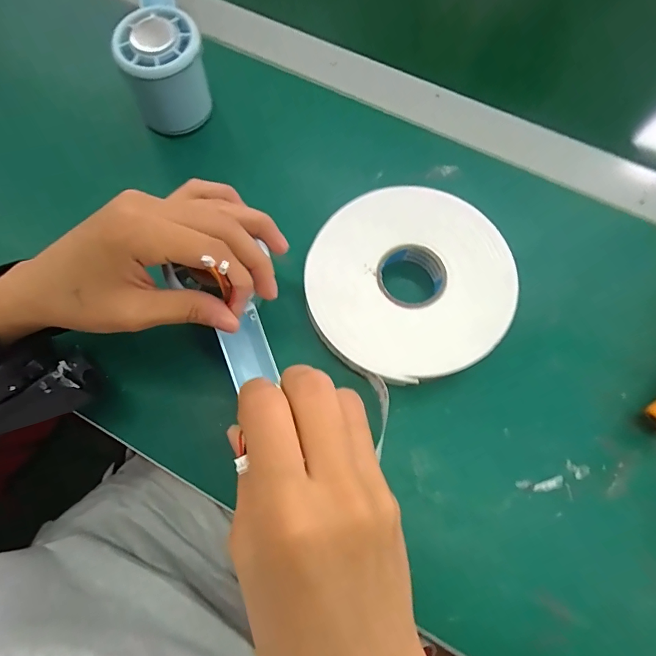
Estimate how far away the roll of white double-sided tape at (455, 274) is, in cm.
27.2
